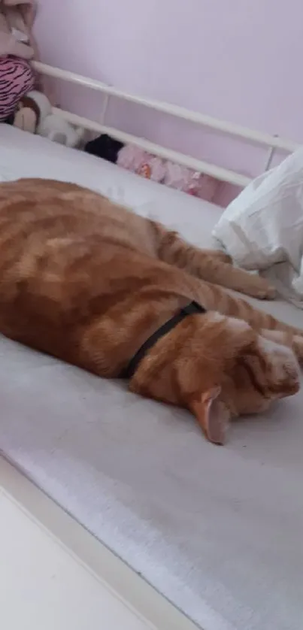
How far off is the black fabric item near [159, 334] from whoever took this picture in inches? Tell me briefly.
Approximately 40.5 inches.
